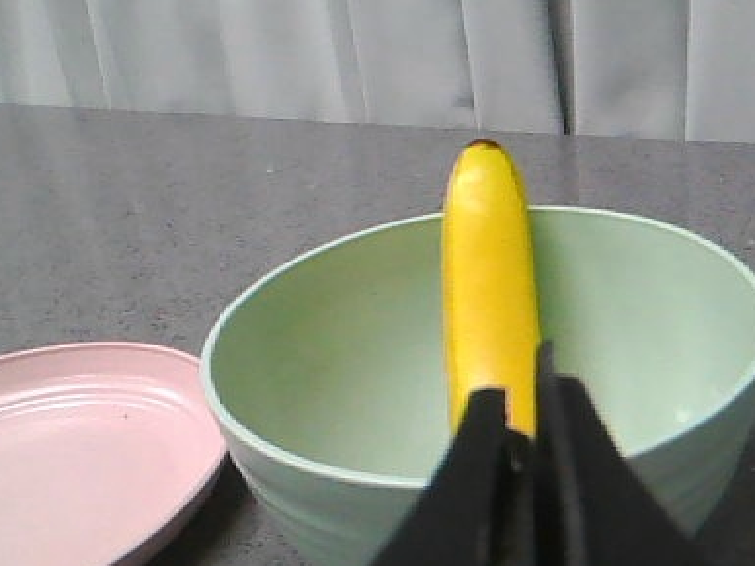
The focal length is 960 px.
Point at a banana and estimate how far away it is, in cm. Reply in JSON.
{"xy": [488, 285], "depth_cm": 38.8}
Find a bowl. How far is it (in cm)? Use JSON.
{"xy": [322, 373], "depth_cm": 40.1}
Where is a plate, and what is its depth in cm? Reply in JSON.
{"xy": [30, 471], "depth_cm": 43.3}
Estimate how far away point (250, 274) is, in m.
0.630
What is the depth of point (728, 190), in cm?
70.7
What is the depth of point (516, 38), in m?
0.838
